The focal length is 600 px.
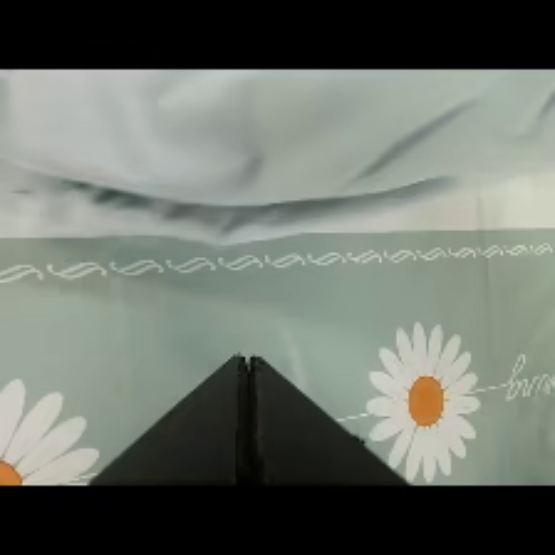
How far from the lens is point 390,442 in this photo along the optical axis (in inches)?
17.49

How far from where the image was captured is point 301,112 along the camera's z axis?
1.383 feet

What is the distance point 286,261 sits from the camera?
409 millimetres

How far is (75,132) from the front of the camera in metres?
0.343

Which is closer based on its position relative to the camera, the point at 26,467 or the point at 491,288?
the point at 26,467

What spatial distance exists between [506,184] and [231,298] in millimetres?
292

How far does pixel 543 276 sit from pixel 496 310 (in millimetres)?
73

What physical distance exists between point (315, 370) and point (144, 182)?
172 mm

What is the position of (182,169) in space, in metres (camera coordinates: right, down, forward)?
(-0.048, -0.074, 0.374)

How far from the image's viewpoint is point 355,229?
0.441 m

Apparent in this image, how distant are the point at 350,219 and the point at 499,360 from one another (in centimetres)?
19.1

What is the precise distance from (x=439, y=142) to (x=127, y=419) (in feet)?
1.081

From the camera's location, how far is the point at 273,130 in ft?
1.346

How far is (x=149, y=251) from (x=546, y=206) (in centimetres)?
38.8

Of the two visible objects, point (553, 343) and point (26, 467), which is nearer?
point (26, 467)

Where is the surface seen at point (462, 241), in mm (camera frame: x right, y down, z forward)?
(169, -38, 495)

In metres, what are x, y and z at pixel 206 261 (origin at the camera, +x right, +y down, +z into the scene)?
(-0.033, -0.016, 0.379)

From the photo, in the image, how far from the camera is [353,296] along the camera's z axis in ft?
1.430

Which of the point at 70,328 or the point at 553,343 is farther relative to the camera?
the point at 553,343

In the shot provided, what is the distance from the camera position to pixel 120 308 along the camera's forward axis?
1.145ft

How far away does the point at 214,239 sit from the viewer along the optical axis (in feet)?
1.255
